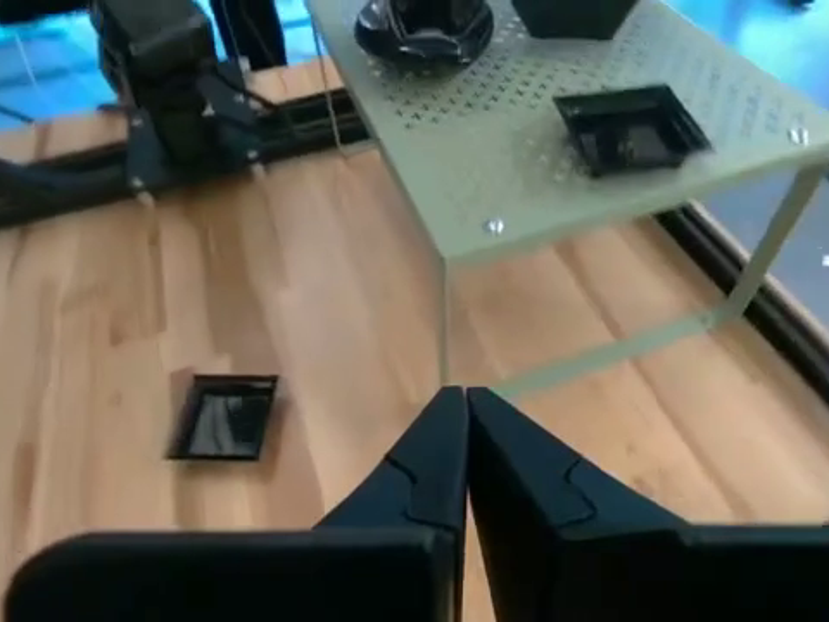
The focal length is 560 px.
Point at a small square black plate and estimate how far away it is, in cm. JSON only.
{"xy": [228, 399], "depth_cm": 38.0}
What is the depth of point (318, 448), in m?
0.358
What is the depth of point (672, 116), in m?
0.283
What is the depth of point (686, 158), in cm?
27.0
